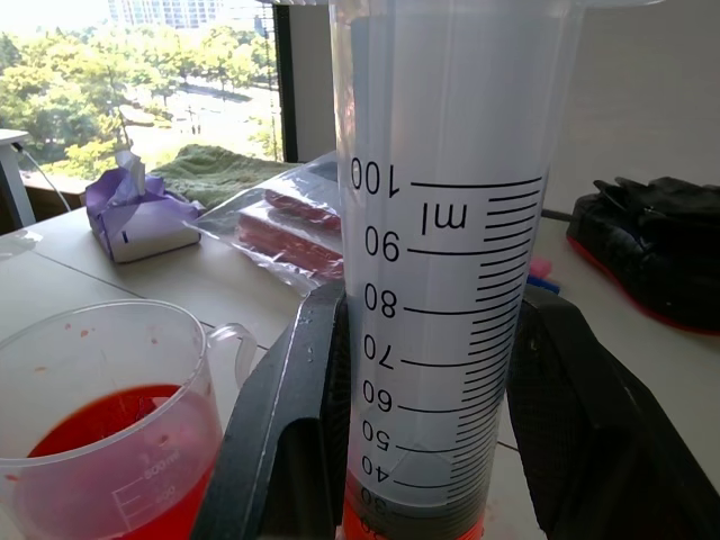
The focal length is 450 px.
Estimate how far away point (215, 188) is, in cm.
61.0
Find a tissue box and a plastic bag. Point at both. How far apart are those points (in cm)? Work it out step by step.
Tissue box: pixel (134, 214), depth: about 47.3 cm
Plastic bag: pixel (286, 225), depth: about 44.6 cm
Difference in the image plane: about 16.7 cm
Depth difference = 47.3 - 44.6 = 2.7 cm
Total distance = sqrt(difference in the image plane^2 + depth difference^2) = sqrt(16.7^2 + 2.7^2) = 16.9 cm
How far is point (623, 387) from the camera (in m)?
0.06
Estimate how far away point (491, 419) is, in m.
0.09
